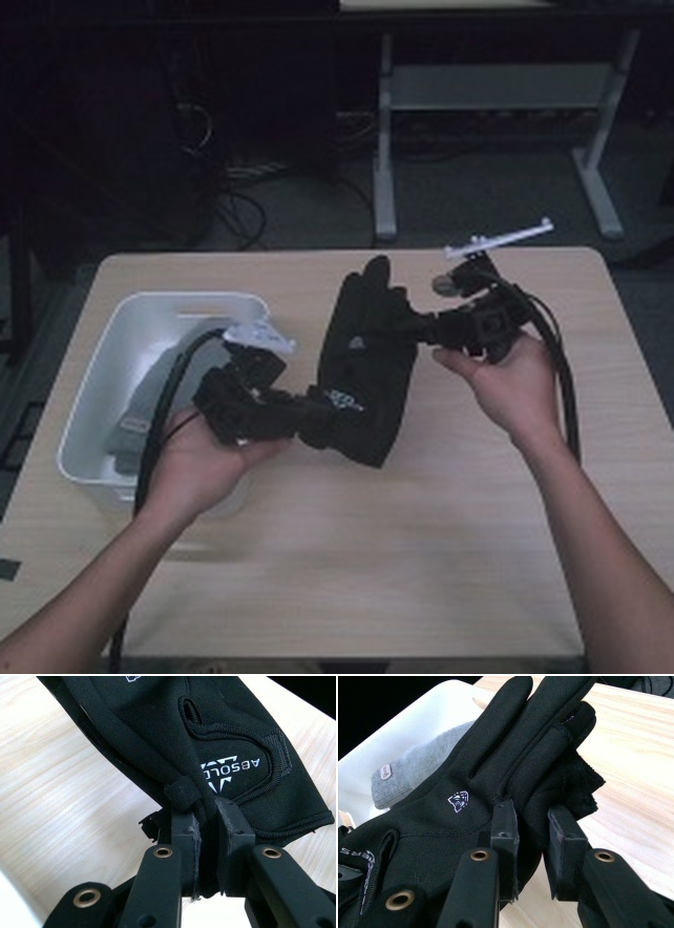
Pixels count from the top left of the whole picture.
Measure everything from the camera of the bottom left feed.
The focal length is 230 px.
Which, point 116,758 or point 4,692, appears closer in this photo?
point 116,758

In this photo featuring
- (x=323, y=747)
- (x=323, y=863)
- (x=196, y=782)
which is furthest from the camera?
(x=323, y=747)

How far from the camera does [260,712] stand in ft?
0.352

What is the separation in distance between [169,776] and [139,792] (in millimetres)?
197

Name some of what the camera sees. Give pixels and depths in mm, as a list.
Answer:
- fabric [211,820]: 89 mm
- glove [223,744]: 96 mm

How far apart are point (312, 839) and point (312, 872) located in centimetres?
4.4

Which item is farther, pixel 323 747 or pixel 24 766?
pixel 323 747

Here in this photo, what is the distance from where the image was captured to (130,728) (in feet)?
0.284

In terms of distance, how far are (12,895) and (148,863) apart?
0.695 feet

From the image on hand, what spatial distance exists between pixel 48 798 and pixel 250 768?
23.7cm

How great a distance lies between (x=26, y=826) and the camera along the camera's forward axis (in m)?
0.247

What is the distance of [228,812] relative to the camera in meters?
0.086

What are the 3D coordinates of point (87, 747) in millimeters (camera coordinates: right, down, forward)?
(-103, -70, 302)

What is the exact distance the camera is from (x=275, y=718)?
381mm

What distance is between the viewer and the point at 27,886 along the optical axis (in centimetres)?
22.1

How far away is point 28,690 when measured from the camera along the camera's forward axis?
33.4 centimetres

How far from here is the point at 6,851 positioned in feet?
0.764

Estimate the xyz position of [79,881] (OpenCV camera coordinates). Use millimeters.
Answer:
(-86, 78, 228)
